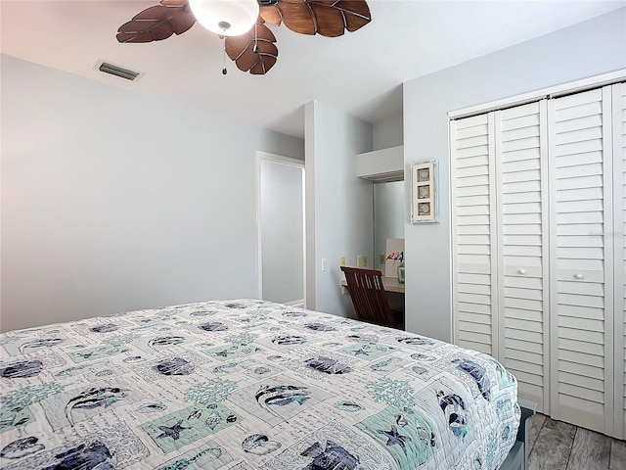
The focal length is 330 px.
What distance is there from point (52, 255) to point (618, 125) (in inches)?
146

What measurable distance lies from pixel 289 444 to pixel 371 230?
3.14 meters

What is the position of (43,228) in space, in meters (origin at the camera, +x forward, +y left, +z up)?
(2.34, 1.92, 0.05)

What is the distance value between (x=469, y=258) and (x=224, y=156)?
2478 millimetres

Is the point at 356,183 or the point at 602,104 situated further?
the point at 356,183

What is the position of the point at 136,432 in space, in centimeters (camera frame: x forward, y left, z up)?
(70, 38, -42)

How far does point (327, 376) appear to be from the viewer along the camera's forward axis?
3.25 feet

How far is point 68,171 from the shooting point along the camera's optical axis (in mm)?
2447

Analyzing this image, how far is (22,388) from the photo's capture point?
924 millimetres

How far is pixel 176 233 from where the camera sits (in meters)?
3.01

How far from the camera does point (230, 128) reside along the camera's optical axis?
11.2ft

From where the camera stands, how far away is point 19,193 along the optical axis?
7.38ft

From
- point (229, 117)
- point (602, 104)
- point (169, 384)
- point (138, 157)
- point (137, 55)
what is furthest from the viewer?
point (229, 117)

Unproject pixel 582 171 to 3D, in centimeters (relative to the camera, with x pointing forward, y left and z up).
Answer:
(195, -161, 38)

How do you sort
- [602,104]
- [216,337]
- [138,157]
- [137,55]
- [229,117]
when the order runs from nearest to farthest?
[216,337] < [602,104] < [137,55] < [138,157] < [229,117]

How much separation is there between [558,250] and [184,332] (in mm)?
2206

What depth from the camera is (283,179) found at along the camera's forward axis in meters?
5.02

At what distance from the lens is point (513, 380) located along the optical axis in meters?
1.18

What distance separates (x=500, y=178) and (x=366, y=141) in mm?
1694

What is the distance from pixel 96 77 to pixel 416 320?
3142 mm

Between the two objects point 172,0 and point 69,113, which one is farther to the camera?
point 69,113

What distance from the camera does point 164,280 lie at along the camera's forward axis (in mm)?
2912

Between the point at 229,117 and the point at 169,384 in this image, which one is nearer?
the point at 169,384
